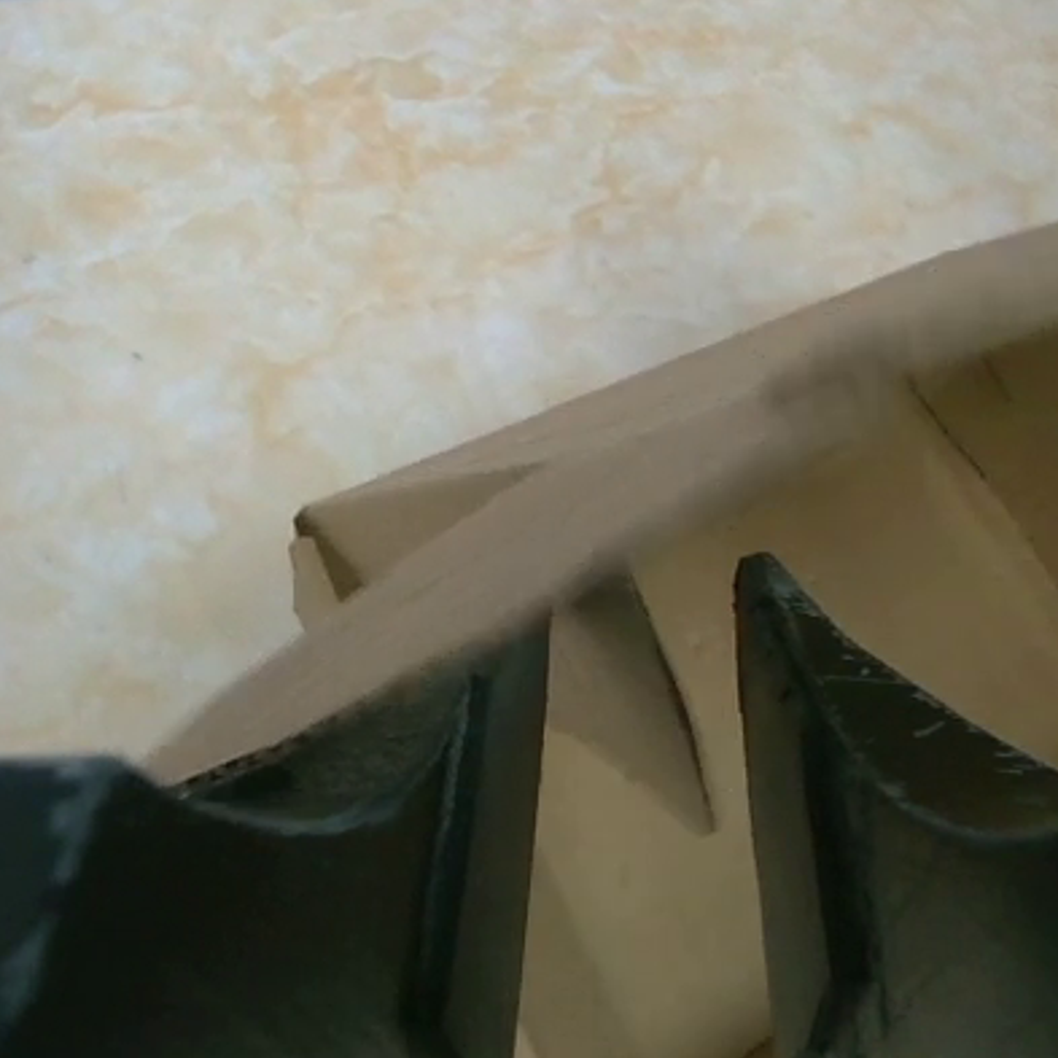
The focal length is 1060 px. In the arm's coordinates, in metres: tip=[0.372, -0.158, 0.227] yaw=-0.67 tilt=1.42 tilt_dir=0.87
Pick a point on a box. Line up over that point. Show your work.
Box: at (889, 437)
Going straight down, the gripper lands at: (548, 849)
Offset right in the picture ≈ 0.118 m
Offset up in the picture ≈ 0.146 m
Picture right, in the arm's axes = (cos(yaw), sin(yaw)) = (cos(-0.67), sin(-0.67)) = (0.784, -0.621)
Picture up, in the arm's axes = (-sin(yaw), cos(yaw)) = (0.621, 0.784)
Move = offset right · picture right + offset up · picture up = 0.118 · (0.784, -0.621) + 0.146 · (0.621, 0.784) = (0.183, 0.041) m
Goal = tip + move = (0.372, -0.158) + (0.183, 0.041) = (0.555, -0.117) m
Distance to move = √(0.183² + 0.041²) = 0.188 m
Already lined up (within 0.02 m)? 0.188 ≥ 0.02, so no
